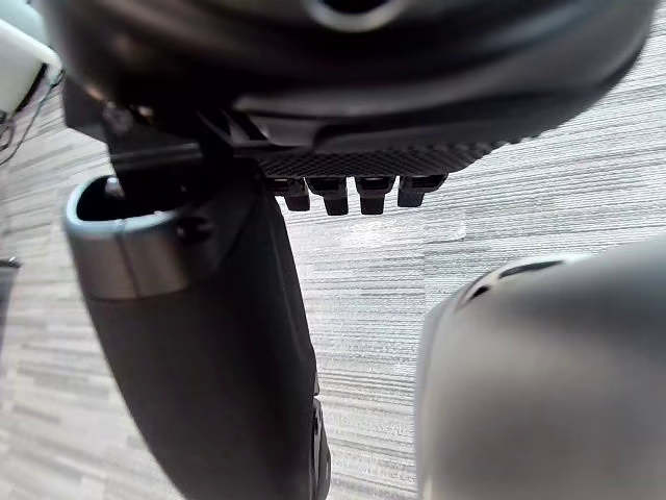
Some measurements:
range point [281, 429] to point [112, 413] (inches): 42.2
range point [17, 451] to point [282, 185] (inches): 60.4
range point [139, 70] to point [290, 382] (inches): 2.3
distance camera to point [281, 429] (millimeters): 62
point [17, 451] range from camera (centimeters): 98.8
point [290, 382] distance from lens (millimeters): 64
